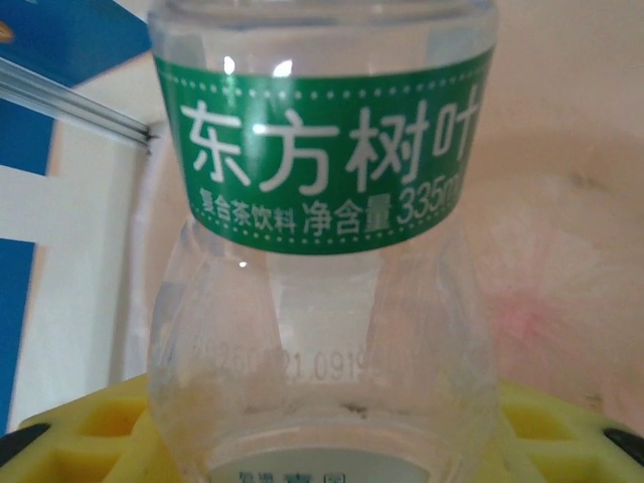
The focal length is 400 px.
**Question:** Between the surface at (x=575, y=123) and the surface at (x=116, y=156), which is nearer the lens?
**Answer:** The surface at (x=575, y=123).

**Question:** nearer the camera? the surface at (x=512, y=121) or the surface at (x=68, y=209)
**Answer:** The surface at (x=512, y=121).

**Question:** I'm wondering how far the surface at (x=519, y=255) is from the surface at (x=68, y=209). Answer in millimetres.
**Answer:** Approx. 677 mm.

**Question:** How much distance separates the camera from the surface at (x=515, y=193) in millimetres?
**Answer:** Approx. 375 mm.

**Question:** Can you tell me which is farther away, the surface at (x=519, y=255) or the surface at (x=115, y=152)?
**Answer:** The surface at (x=115, y=152).

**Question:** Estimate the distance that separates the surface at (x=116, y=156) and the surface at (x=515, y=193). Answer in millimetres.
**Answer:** Approx. 681 mm.

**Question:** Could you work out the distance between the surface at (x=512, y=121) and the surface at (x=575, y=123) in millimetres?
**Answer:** Approx. 53 mm.

